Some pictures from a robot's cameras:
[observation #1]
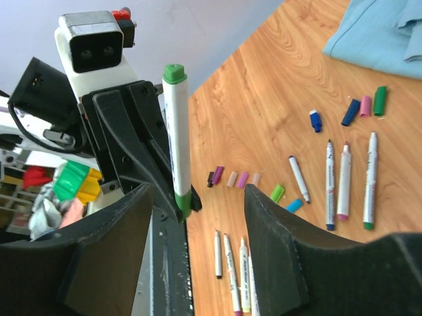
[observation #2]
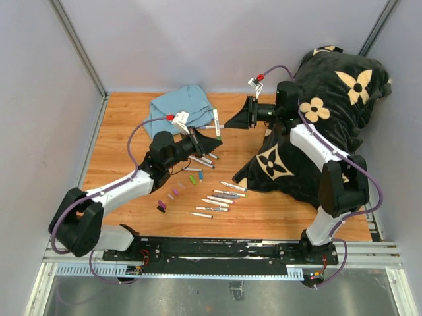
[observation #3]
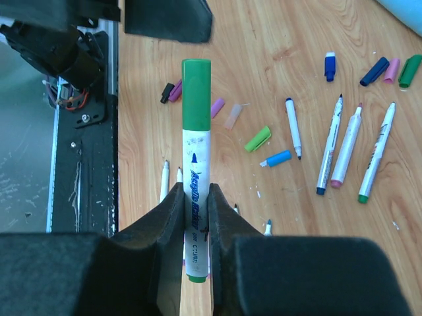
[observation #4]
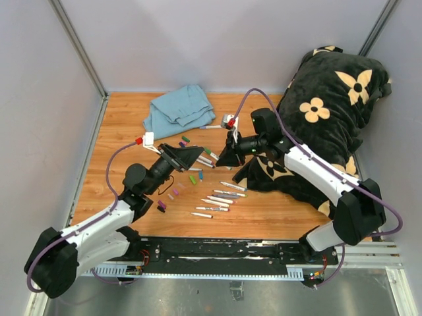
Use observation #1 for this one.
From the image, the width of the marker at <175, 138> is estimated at 1.2 cm.
